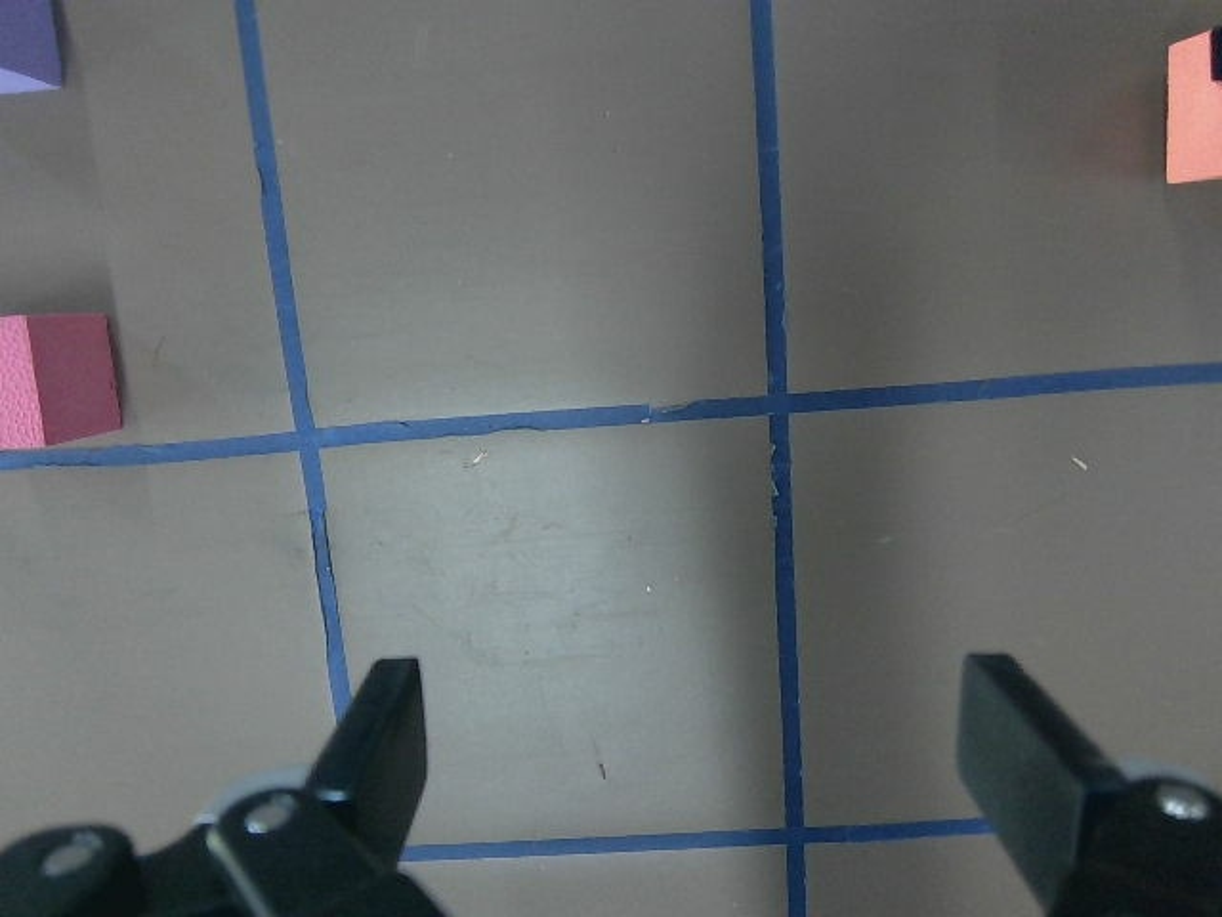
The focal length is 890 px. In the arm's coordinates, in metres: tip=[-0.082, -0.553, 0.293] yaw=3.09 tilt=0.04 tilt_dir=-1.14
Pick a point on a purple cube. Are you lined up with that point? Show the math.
Purple cube: at (31, 67)
Going straight down, the gripper lands at: (675, 433)
Error right in the picture ~ -0.295 m
Error up in the picture ~ 0.175 m
Picture right, in the arm's axes = (cos(yaw), sin(yaw)) = (cos(3.09), sin(3.09)) = (-0.999, 0.052)
Picture up, in the arm's axes = (-sin(yaw), cos(yaw)) = (-0.052, -0.999)
Move = error right * picture right + error up * picture up = -0.295 * (-0.999, 0.052) + 0.175 * (-0.052, -0.999) = (0.286, -0.190) m
Goal = tip + move = (-0.082, -0.553) + (0.286, -0.190) = (0.204, -0.743) m
Distance to move = sqrt(0.286**2 + (-0.190)**2) = 0.343 m
Lined up (within 0.02 m)? 0.343 >= 0.02, so no
